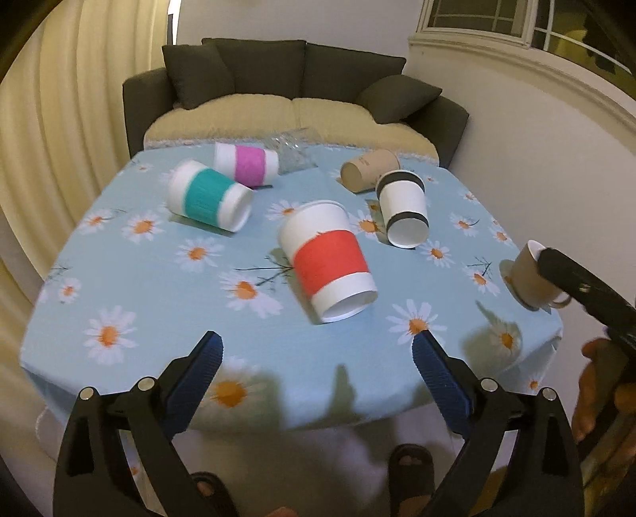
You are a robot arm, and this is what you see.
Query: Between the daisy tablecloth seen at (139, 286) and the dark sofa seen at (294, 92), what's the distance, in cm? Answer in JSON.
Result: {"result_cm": 123.1}
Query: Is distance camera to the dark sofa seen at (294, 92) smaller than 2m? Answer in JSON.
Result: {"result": true}
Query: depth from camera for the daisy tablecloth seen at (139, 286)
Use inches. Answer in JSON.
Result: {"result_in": 8.0}
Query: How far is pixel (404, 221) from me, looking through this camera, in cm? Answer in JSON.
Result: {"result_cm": 27.3}
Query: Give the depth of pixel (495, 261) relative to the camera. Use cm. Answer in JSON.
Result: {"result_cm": 33.1}
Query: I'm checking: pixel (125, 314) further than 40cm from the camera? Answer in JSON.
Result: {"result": false}
